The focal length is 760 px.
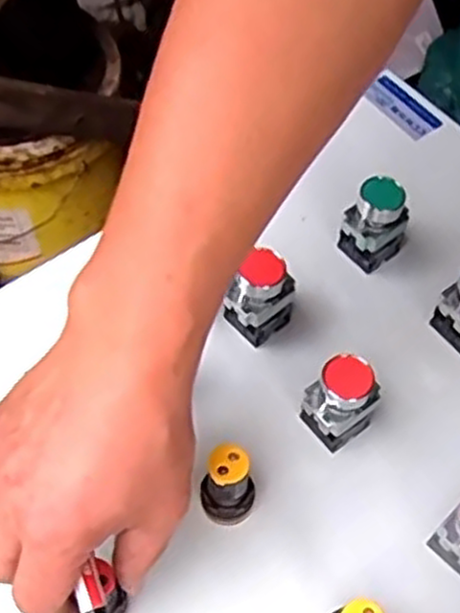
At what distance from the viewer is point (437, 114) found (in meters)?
0.573

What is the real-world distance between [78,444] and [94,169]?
2.300ft

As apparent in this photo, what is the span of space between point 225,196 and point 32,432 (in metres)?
0.119

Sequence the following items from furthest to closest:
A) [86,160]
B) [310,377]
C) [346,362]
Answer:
[86,160] > [310,377] > [346,362]

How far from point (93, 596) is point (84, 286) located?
12.8 cm

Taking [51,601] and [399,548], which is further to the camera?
[399,548]

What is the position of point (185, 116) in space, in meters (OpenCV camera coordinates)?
(-0.016, -0.070, 0.298)

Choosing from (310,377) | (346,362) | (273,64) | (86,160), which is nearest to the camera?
(273,64)

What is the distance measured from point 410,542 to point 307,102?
23.9 cm

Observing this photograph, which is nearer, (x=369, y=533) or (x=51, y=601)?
(x=51, y=601)

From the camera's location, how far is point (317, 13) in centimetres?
28.7

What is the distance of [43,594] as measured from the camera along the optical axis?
30.0 centimetres

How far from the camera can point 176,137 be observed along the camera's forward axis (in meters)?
0.300

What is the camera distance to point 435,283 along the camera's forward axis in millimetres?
499

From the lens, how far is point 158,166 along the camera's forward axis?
0.301m

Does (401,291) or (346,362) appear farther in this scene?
(401,291)

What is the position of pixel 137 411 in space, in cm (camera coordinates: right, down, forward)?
(-3.6, 4.1, 29.5)

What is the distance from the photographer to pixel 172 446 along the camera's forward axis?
305 mm

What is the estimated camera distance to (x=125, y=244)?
0.985ft

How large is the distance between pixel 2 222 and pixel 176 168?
29.14 inches

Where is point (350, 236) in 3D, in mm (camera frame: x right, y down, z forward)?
(77, -44, 491)

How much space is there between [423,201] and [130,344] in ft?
1.038

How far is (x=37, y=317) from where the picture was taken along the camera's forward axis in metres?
0.495
